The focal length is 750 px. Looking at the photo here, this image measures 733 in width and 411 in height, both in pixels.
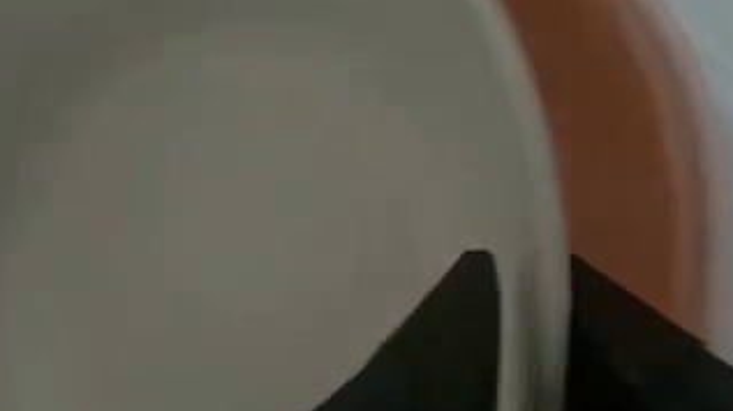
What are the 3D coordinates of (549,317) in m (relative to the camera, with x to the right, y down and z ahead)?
(0.022, 0.013, 0.087)

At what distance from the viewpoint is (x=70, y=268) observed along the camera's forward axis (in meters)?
0.170

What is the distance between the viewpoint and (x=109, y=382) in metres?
0.163

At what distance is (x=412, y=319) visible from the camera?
0.082 metres

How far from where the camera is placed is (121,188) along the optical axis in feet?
0.540

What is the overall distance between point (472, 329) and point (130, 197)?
4.15 inches

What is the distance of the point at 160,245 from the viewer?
6.26 inches

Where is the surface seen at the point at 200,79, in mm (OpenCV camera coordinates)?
(-33, -26, 157)

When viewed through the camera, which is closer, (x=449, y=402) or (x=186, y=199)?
(x=449, y=402)

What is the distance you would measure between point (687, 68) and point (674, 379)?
16.3 centimetres

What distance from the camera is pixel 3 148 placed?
173 millimetres

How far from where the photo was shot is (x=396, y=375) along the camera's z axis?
6.9 cm

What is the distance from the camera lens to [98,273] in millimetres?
166

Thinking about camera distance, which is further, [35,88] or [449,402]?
[35,88]

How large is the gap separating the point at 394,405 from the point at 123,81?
0.402 ft

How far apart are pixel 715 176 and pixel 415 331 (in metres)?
0.150

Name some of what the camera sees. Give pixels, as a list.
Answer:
- rim wall (516, 236)
